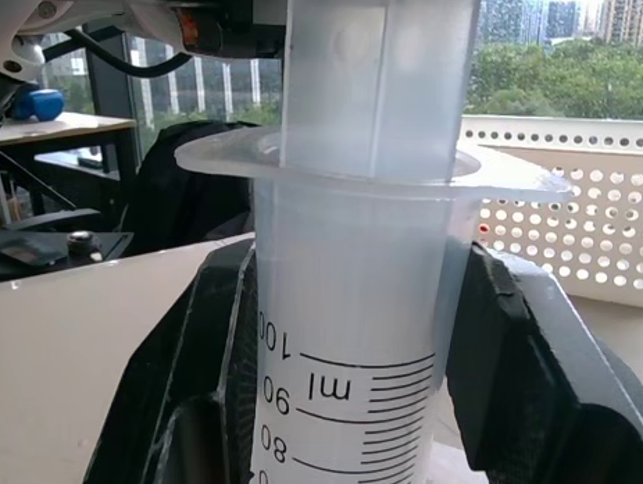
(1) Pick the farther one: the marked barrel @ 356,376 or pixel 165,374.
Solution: the marked barrel @ 356,376
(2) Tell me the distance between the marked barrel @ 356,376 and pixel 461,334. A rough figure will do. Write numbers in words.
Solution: two centimetres
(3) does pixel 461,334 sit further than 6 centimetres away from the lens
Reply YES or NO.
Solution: YES
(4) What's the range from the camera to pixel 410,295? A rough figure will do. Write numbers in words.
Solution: eight centimetres
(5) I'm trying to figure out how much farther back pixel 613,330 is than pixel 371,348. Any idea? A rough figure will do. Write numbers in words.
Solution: twenty-nine centimetres
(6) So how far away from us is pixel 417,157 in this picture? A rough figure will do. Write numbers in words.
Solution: seven centimetres
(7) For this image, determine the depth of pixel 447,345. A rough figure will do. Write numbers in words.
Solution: nine centimetres
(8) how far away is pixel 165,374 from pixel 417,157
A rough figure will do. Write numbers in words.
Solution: four centimetres
